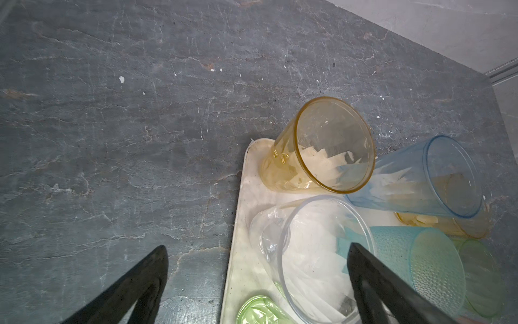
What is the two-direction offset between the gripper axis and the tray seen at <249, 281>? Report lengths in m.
left by 0.012 m / down by 0.158 m

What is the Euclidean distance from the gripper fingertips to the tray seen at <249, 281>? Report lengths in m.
0.178 m

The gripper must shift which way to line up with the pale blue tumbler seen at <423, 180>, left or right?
right

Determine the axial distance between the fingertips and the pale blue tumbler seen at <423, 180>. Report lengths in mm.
93 mm

